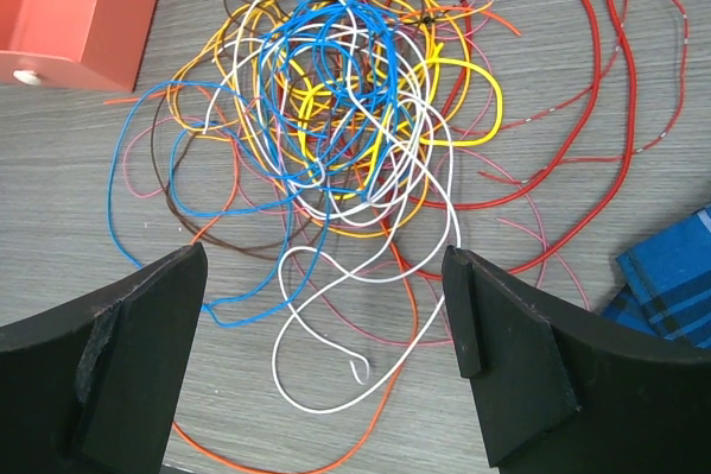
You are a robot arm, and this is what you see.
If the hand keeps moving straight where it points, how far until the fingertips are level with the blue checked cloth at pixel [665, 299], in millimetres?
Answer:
28 millimetres or so.
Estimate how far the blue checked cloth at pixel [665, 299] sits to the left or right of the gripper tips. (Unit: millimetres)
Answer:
167 millimetres right, roughly.
